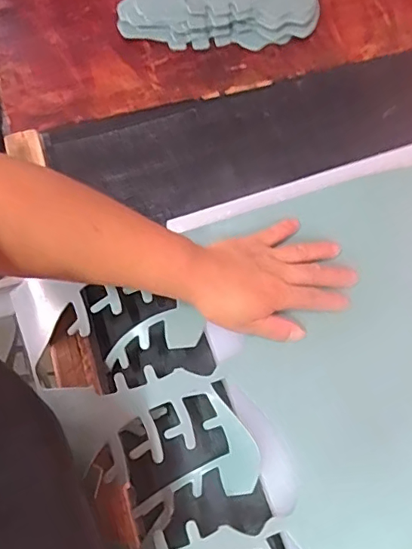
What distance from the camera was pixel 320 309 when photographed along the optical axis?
458mm

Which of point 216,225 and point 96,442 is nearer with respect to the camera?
point 96,442

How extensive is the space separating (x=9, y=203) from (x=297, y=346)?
0.894 ft

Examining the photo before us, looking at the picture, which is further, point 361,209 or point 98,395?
point 361,209

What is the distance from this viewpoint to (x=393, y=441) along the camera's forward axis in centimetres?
44.7

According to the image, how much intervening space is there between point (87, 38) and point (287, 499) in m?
0.520

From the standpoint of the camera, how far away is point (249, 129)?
562 mm

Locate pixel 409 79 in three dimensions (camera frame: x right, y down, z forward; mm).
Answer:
(219, -208, 602)

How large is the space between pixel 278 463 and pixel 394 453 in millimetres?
101

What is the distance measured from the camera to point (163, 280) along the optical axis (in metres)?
0.406

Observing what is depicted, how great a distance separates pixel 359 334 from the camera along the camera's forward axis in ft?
1.572

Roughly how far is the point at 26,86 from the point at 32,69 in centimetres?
2.3

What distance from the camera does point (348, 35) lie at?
62.4 centimetres

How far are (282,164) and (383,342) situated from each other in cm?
20.3

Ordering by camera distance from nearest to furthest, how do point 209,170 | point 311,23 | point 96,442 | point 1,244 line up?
point 1,244 → point 96,442 → point 209,170 → point 311,23

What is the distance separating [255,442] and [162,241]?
0.182 m

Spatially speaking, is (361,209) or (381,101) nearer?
(361,209)

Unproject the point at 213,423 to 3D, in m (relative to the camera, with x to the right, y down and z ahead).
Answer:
(0.006, 0.124, 0.428)

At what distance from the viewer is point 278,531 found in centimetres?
39.7

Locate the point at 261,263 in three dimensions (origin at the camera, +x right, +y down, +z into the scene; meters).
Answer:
(0.047, -0.008, 0.453)

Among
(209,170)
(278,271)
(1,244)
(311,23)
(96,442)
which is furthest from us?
(311,23)

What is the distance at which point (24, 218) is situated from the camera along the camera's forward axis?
33.7 cm

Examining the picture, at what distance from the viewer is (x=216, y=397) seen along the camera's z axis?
432mm
